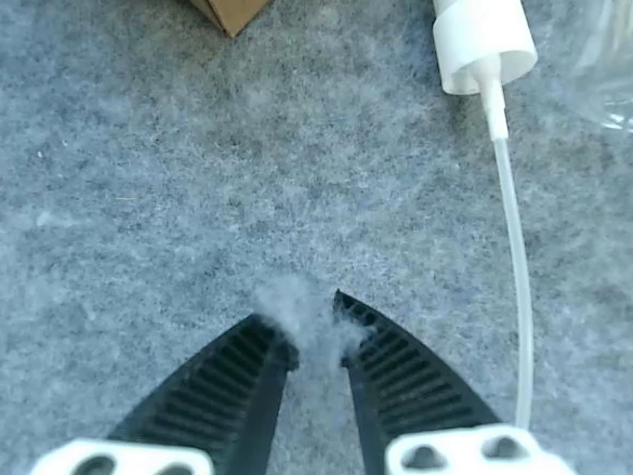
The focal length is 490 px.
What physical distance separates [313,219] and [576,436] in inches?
3.43

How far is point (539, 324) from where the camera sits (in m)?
0.127

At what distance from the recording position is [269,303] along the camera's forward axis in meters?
0.134

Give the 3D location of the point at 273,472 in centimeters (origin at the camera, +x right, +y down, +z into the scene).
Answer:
(-1.2, 6.3, 13.3)

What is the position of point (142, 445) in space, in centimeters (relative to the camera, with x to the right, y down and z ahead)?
(-2.8, 3.4, 7.9)

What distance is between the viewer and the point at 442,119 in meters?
0.132

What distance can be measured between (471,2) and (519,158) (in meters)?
0.041

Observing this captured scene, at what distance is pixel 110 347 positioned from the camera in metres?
0.140

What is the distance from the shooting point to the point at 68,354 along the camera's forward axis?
0.464 feet

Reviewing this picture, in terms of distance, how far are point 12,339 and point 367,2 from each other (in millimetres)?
141

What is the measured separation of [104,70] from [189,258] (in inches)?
2.43

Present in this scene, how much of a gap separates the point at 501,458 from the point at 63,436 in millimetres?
121

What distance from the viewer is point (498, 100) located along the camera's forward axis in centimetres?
11.9

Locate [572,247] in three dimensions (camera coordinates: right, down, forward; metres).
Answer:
(0.066, 0.003, 0.127)

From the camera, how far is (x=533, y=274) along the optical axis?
127mm

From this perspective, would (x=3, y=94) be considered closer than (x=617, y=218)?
No

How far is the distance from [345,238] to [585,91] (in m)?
0.074

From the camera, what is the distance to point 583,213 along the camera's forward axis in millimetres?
127

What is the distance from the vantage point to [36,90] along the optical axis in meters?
0.147
